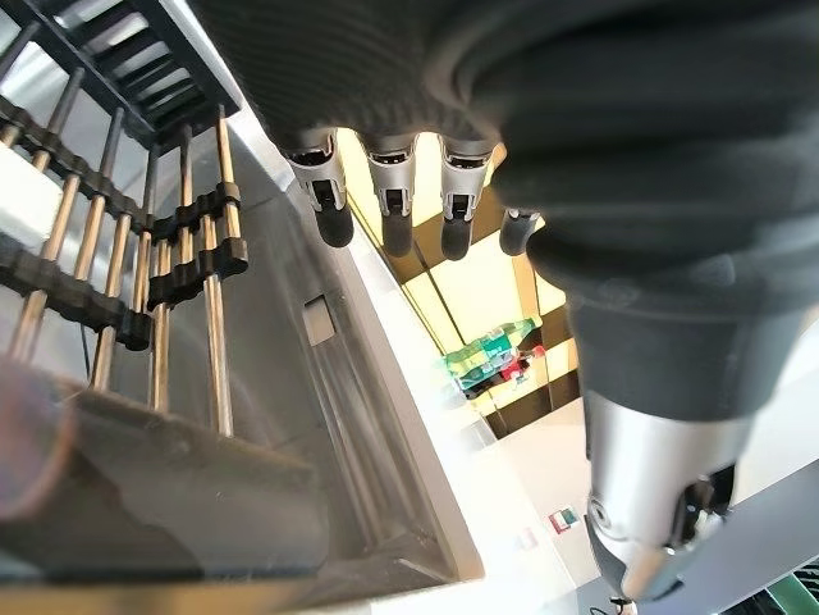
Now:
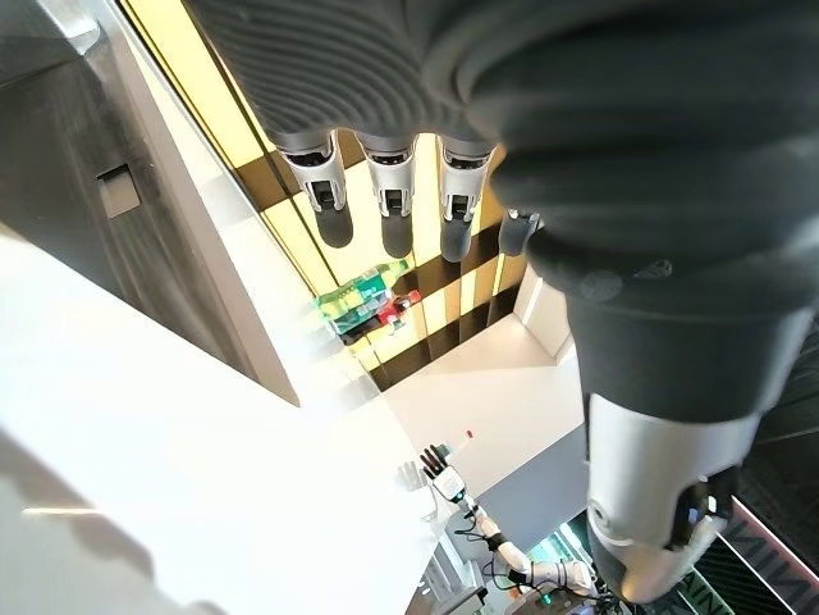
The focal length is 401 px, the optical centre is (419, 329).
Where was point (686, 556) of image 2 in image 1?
on the gripper
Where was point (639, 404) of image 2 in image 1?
on the gripper
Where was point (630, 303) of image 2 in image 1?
on the gripper
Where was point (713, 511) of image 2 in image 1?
on the gripper
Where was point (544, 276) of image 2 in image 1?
on the gripper
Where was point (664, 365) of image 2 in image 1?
on the gripper
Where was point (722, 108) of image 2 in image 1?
on the gripper
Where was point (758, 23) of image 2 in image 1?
on the gripper
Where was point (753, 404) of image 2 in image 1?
on the gripper
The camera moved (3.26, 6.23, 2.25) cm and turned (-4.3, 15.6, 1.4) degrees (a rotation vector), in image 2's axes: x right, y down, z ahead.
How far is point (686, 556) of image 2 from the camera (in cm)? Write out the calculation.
In image 1: it moves with the camera, so can't triangulate
Estimated depth ≈ 11.0 cm
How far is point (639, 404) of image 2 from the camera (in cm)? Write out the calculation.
In image 1: it moves with the camera, so can't triangulate
Estimated depth ≈ 7.9 cm
